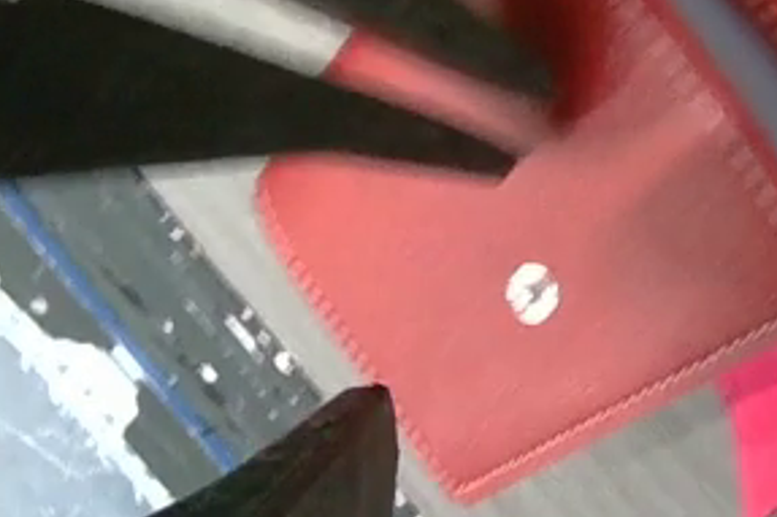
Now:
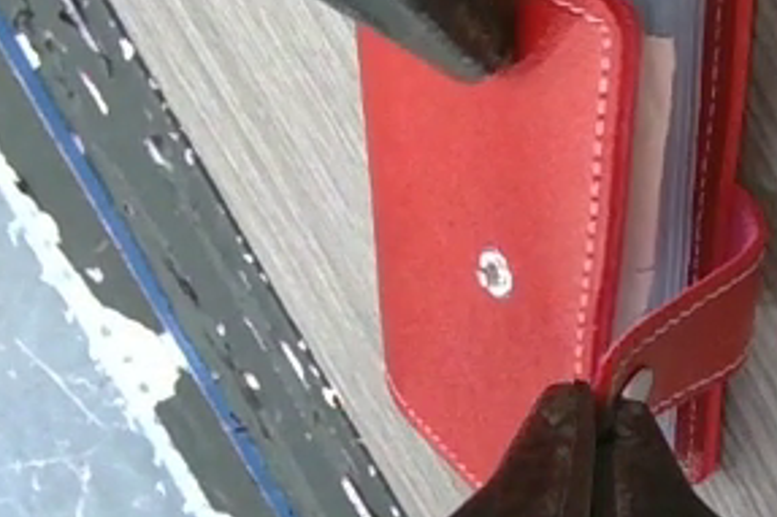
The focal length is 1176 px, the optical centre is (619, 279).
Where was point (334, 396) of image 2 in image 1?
[288, 359]
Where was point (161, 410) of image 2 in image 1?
[129, 435]
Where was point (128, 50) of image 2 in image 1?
hidden
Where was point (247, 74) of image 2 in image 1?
hidden
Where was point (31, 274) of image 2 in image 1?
out of view
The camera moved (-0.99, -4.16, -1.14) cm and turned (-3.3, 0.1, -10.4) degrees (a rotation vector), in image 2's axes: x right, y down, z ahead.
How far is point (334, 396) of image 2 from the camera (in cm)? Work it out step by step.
Match in image 1: (288, 359)
Lens distortion: small
Without the rotation = (288, 359) rotated by (3.3, -0.1, 10.4) degrees = (283, 230)
Parallax in y = 230 - 396 = -166 px
Pixels from centre = 230 - 279 = -49 px
Depth = (focal length * move down - pixels from centre * move ahead) / parallax = (1176 * (-4.16) - (-49) * (-1.14)) / (-166) = (-4892.16 - 55.86) / (-166) = -4948.02 / (-166) = 29.8 cm
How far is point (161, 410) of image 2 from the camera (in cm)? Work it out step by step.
Match in image 1: (129, 435)
Lens distortion: small
Without the rotation = (129, 435) rotated by (3.3, -0.1, 10.4) degrees = (115, 276)
Parallax in y = 276 - 410 = -134 px
Pixels from centre = 276 - 279 = -3 px
Depth = (focal length * move down - pixels from centre * move ahead) / parallax = (1176 * (-4.16) - (-3) * (-1.14)) / (-134) = (-4892.16 - 3.42) / (-134) = -4895.58 / (-134) = 36.5 cm
